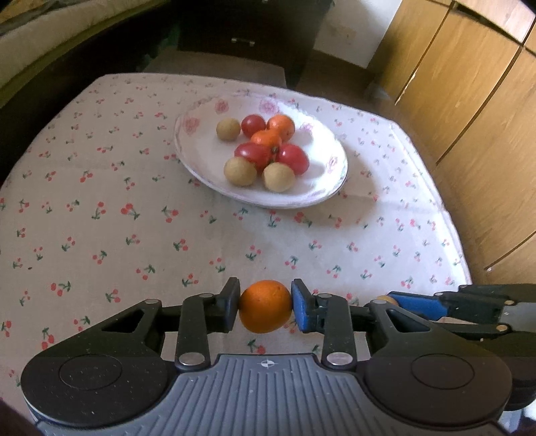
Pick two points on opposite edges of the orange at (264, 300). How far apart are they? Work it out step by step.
Actual size ≈ 3.0 cm
Edges: (262, 280), (267, 332)
Size in the image = √((267 - 262)² + (332 - 280)²) = 52 px
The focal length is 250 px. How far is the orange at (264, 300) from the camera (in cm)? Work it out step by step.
Depth = focal length · actual size / size in the image = 250 · 3.0 / 52 = 14.4 cm
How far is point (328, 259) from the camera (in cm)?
22.4
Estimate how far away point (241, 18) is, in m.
0.700
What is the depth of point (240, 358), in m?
0.061
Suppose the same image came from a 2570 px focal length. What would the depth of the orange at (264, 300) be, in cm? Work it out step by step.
Depth = focal length · actual size / size in the image = 2570 · 3.0 / 52 = 148.3 cm
